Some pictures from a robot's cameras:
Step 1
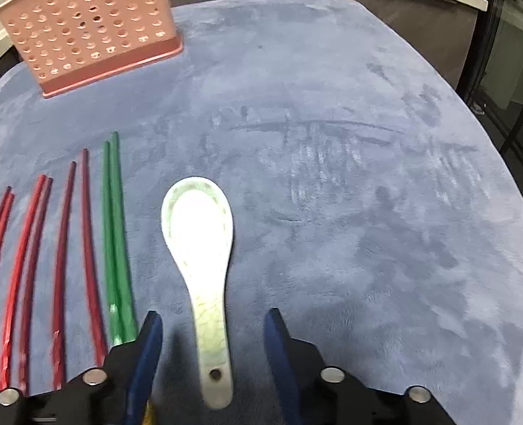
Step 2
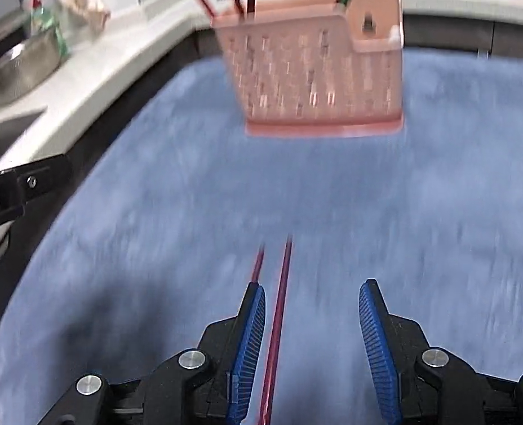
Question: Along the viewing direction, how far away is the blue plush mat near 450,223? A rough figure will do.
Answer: 26 cm

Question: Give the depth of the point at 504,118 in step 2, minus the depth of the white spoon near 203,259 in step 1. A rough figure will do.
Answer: 17 cm

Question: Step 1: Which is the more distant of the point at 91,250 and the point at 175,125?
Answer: the point at 175,125

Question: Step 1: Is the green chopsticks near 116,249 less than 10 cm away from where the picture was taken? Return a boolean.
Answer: false

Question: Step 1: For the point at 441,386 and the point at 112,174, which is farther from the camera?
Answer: the point at 112,174

